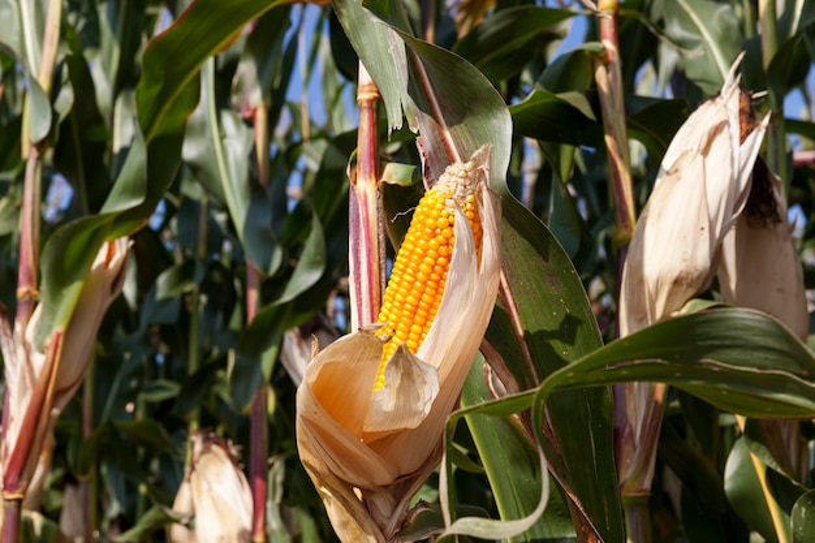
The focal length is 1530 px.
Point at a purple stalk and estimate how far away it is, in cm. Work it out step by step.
Position in the image: (250, 311)
Edge pixels: (258, 542), (262, 100)
Size in the image = sqrt((262 - 258)^2 + (542 - 100)^2) = 442 px
Real size ≈ 39.8 cm
Distance = focal length * real size / size in the image = 1530 * 39.8 / 442 = 137.8 cm
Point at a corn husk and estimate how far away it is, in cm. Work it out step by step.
Position in the image: (704, 249)
Edge pixels: (626, 491), (736, 65)
Size in the image = sqrt((736 - 626)^2 + (491 - 65)^2) = 440 px
Real size ≈ 29.8 cm
Distance = focal length * real size / size in the image = 1530 * 29.8 / 440 = 103.6 cm
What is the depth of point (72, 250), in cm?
123.6
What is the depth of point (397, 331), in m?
0.911
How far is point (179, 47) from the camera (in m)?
1.192
